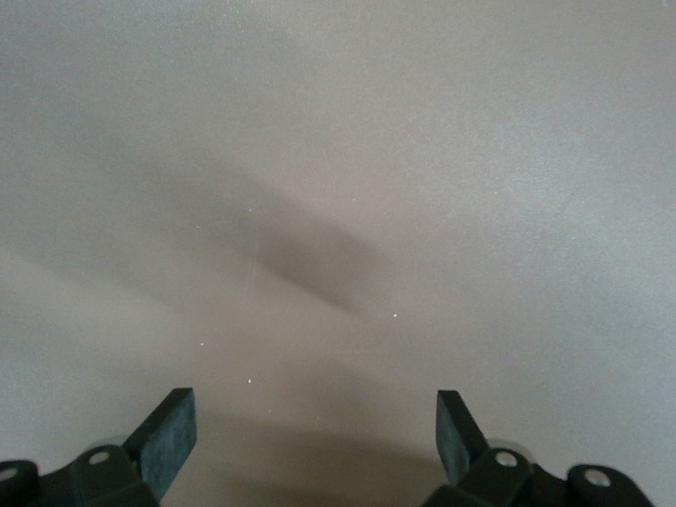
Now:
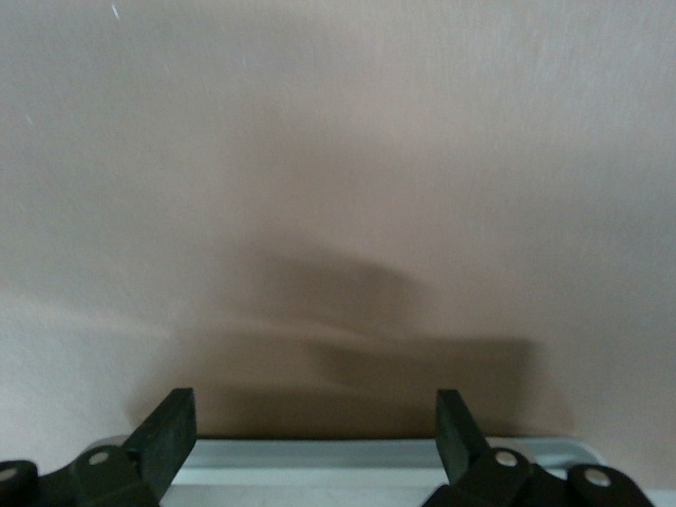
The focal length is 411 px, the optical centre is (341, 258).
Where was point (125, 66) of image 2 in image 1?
[244, 405]
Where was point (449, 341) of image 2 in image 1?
out of view
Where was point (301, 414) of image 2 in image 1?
out of view
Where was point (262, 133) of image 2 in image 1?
[316, 452]
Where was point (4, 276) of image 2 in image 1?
hidden
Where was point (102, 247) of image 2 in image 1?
[185, 487]
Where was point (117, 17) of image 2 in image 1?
[250, 385]
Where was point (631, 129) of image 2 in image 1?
hidden
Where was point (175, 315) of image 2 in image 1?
out of view
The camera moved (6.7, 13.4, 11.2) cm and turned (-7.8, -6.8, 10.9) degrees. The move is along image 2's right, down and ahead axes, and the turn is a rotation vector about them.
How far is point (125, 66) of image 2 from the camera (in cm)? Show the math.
Match in image 1: (244, 405)
Lens distortion: small
Corrected for the turn = (244, 405) rotated by (7.8, 6.8, -10.9) degrees = (319, 353)
Shift in y = 353 - 66 = 287 px
Pixels from centre = 353 - 258 = 95 px
Depth = (focal length * move down - pixels from centre * move ahead) / shift = (411 * 13.4 - 95 * 11.2) / 287 = (5507.4 - 1064) / 287 = 4443.4 / 287 = 15.5 cm
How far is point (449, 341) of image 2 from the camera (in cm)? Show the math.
Match in image 1: out of view, so can't triangulate
Estimated depth: about 20.0 cm
